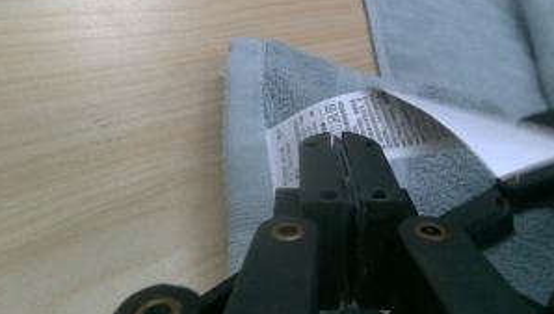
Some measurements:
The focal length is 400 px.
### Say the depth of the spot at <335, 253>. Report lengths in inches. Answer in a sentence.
The spot at <335, 253> lies at roughly 3.2 in from the camera.

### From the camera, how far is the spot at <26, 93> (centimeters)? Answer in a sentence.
Looking through the camera, the spot at <26, 93> is about 15.6 cm away.

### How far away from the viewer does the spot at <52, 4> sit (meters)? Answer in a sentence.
The camera sees the spot at <52, 4> at a depth of 0.188 m.

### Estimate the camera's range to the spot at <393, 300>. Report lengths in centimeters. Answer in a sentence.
From the lens, the spot at <393, 300> is about 7.8 cm away.

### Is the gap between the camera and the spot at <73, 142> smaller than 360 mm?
yes

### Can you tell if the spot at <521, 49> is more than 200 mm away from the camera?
yes

